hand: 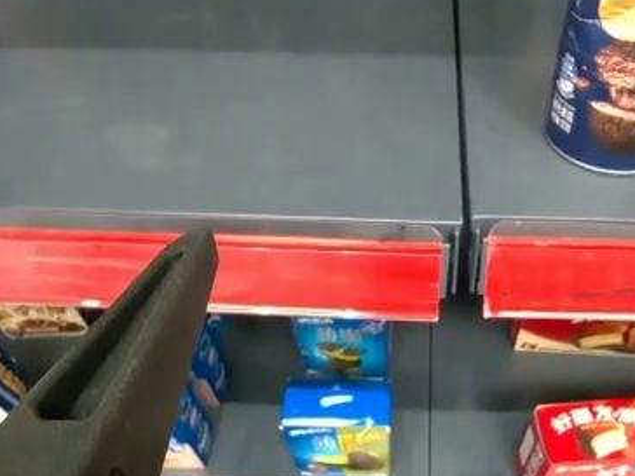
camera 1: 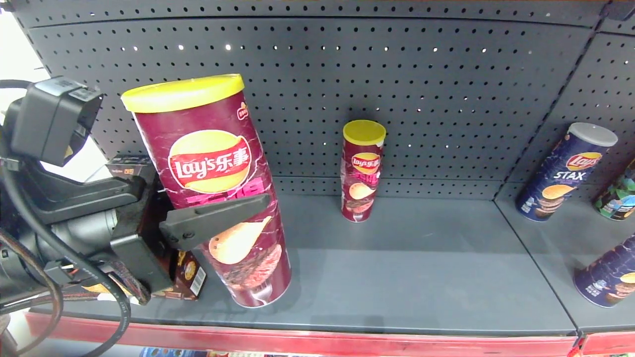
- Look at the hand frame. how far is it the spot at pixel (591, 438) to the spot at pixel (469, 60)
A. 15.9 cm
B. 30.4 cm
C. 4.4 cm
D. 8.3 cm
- B
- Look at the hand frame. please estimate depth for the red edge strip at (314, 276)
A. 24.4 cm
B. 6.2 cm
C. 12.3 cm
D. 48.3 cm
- A
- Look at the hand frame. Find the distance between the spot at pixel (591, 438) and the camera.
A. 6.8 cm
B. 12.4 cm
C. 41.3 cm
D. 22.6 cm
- C
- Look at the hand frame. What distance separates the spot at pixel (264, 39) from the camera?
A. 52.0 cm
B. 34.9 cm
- B
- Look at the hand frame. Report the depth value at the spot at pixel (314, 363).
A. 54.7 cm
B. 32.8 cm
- A
